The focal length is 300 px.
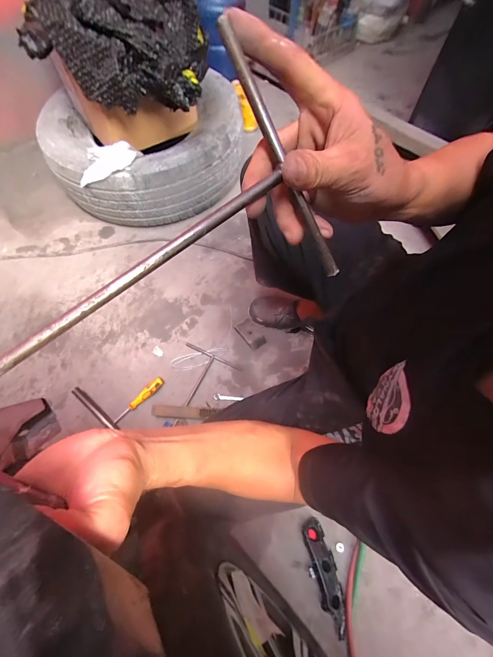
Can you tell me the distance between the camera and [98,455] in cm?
20.8

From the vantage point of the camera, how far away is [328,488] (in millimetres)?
307

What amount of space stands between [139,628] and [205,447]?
0.512 ft

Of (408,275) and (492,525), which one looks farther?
(408,275)

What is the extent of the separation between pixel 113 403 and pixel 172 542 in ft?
1.806

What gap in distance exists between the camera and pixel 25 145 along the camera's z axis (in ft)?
4.284

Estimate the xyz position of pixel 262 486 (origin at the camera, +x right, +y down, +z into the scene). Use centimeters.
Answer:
(1.8, 17.5, 32.6)

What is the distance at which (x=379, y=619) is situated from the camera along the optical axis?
23.60 inches

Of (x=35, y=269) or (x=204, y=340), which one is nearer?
(x=204, y=340)

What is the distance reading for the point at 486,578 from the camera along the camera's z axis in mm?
187

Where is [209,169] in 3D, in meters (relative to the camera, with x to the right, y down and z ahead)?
(-0.123, -0.534, 1.013)

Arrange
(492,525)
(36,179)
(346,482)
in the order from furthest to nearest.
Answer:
(36,179) > (346,482) > (492,525)

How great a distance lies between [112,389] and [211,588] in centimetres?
63.7

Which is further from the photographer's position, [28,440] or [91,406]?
[91,406]

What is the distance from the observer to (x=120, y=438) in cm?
23.1

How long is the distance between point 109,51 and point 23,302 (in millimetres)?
717

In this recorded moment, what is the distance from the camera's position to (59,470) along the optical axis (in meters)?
0.207

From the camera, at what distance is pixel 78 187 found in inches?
39.13

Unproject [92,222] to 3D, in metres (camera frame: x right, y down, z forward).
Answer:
(-0.575, -0.396, 1.129)

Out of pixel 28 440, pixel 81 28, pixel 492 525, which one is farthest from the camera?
pixel 81 28

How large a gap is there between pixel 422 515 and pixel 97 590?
0.223 meters

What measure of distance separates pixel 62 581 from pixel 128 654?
0.128 feet

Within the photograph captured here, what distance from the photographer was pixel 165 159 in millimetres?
946
